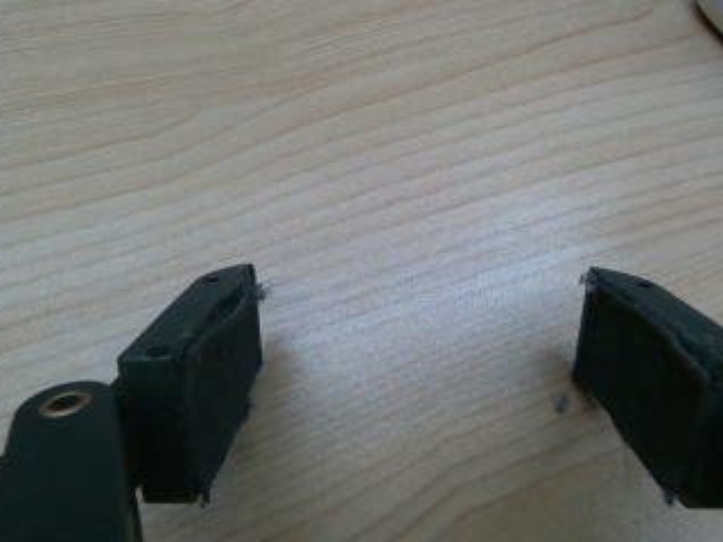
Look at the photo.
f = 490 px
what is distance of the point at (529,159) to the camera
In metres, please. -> 0.139 metres
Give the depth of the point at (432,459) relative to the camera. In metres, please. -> 0.102 metres
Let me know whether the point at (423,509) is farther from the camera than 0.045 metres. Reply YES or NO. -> YES
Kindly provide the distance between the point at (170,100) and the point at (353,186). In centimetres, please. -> 6.2 centimetres
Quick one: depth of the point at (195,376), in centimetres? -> 6.9 centimetres
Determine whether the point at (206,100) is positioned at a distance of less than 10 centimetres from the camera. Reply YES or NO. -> NO
